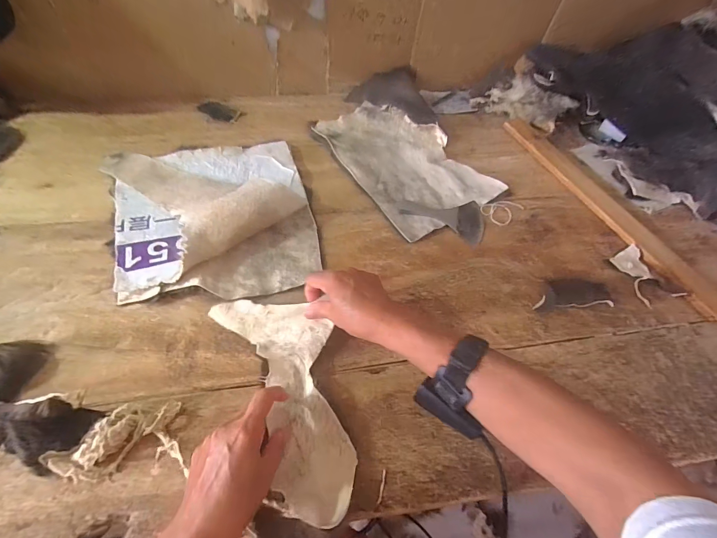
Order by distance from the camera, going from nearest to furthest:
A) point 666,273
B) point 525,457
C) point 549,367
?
point 525,457
point 549,367
point 666,273

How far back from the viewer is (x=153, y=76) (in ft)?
2.34

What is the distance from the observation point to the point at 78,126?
0.63 m

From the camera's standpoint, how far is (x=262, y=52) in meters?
0.68

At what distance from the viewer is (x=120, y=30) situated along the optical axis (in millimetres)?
626

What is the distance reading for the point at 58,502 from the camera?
1.053ft

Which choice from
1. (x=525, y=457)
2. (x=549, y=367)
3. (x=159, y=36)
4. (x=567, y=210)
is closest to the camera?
(x=525, y=457)

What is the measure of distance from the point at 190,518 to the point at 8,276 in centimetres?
43.7

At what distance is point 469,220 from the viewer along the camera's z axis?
557mm

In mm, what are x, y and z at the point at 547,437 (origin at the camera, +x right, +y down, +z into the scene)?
(138, 123, 245)

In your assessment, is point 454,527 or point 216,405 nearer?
point 216,405

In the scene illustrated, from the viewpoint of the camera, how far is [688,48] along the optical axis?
0.66m

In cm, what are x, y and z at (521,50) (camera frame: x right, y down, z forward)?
(35.0, -46.7, 72.0)

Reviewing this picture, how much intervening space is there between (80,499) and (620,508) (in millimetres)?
452

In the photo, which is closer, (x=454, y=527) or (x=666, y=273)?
(x=666, y=273)

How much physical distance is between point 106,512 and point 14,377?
185mm

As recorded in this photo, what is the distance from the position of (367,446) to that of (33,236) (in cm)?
55.9

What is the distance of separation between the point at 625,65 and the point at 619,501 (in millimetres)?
864

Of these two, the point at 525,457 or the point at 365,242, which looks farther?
the point at 365,242

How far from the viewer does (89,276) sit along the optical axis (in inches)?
18.38

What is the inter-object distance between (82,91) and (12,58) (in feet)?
0.33

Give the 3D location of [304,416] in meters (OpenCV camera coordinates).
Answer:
(-0.058, 0.160, 0.363)

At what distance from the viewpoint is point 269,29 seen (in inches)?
25.23
